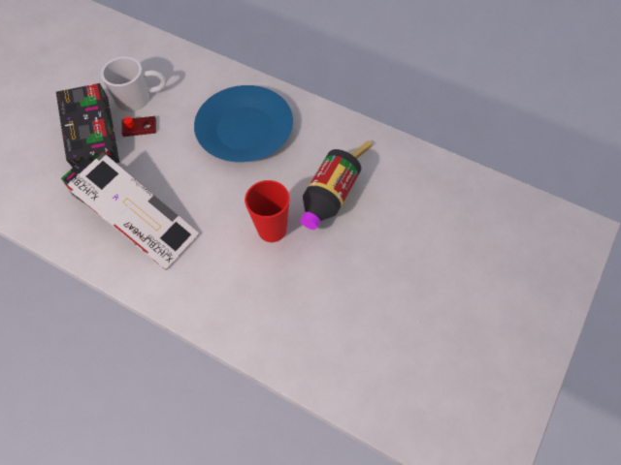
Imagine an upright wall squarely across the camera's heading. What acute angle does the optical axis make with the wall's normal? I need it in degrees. approx. 61°
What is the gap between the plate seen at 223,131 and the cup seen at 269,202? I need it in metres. approx. 0.11 m
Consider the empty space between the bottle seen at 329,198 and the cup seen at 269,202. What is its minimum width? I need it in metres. approx. 0.02 m
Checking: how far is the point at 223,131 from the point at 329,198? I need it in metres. approx. 0.27 m
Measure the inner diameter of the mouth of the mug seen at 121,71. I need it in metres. approx. 0.06 m
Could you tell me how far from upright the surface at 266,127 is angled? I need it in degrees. approx. 90°
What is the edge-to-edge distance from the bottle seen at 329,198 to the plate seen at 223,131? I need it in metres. approx. 0.09 m
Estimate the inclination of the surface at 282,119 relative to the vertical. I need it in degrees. approx. 64°
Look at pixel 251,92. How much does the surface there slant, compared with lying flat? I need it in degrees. approx. 26°
